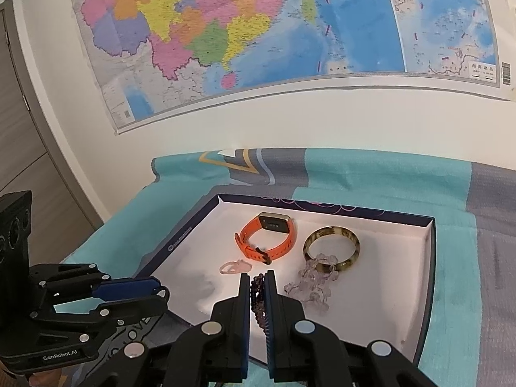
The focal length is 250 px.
Operator: If this photo were flipped vertically, which side would the map at [180, 23] be on, right or left?
Robot: left
Operator: If you cropped rows off the top of the photo one at a time, which of the orange watch at [281, 223] or the map at [180, 23] would disappear first?
Robot: the map
Operator: If this photo were printed and then turned round through a half circle, which side would the map at [180, 23] be on, right or left?
Robot: right
Operator: Scanning the photo from top to bottom, which of the orange watch at [281, 223] or the map at [180, 23] would you reach first?
Robot: the map
